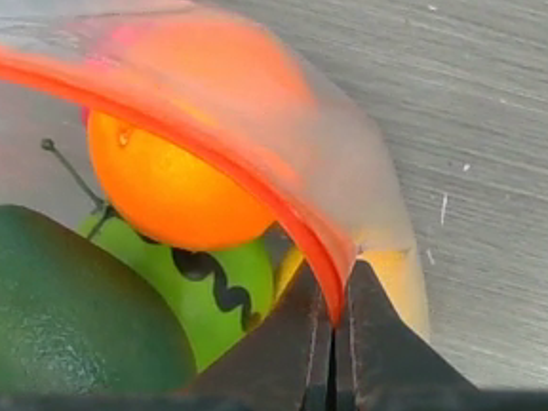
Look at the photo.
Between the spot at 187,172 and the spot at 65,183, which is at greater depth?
The spot at 65,183 is deeper.
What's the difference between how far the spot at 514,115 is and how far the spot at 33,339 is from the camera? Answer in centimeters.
Roughly 15.3 cm.
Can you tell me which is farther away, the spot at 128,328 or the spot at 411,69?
My answer is the spot at 411,69.
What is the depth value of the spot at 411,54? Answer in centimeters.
Somewhere near 40.0 cm.
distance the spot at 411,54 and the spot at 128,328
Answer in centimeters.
Close to 23.1 cm.
